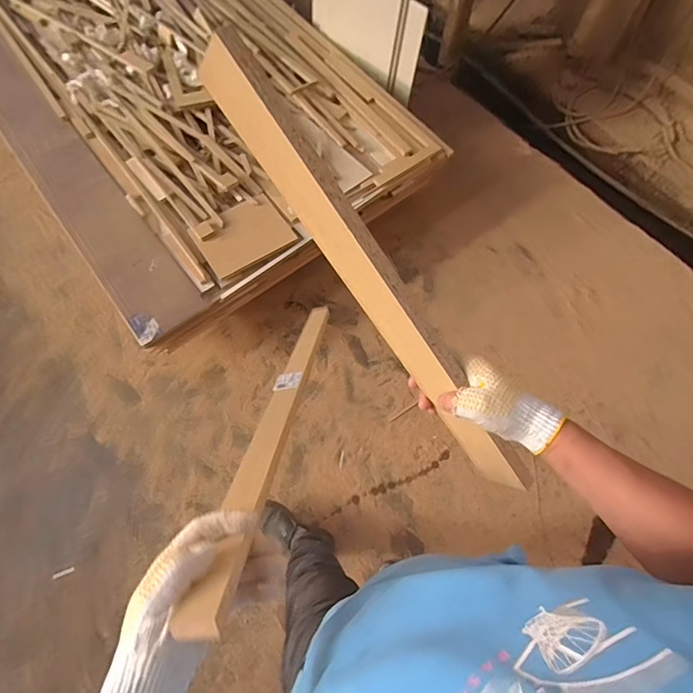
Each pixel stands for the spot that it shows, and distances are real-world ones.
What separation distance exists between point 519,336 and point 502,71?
4.300ft

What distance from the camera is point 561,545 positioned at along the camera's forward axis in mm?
1395

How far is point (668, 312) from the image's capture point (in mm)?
1688

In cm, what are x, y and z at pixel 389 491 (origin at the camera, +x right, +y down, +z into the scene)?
(13.9, 46.8, 146.7)

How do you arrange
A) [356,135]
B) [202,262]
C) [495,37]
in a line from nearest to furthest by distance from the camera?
[202,262], [356,135], [495,37]

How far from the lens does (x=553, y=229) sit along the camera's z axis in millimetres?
1848

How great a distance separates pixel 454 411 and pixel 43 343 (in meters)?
1.637

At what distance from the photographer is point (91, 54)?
165.1cm

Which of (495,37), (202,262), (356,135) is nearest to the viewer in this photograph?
(202,262)

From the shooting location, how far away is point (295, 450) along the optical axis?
152.3 centimetres

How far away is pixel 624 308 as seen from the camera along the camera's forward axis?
5.574 ft

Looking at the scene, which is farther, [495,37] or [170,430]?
[495,37]

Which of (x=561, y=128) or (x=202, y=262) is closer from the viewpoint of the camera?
(x=202, y=262)

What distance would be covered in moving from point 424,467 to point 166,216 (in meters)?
1.178

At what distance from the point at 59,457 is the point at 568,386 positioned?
173.1cm

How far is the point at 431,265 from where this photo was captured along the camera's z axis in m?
1.727

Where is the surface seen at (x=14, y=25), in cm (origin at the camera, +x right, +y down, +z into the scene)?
(-125.5, -121.3, 172.7)

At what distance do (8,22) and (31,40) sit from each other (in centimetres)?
13.5

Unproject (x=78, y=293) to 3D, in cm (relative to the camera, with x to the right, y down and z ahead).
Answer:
(-98.6, -19.4, 168.3)

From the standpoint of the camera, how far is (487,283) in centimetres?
172.5

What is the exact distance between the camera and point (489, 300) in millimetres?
1707

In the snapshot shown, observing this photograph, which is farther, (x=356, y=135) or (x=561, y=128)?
(x=561, y=128)

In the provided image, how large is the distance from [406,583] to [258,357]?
50.05 inches
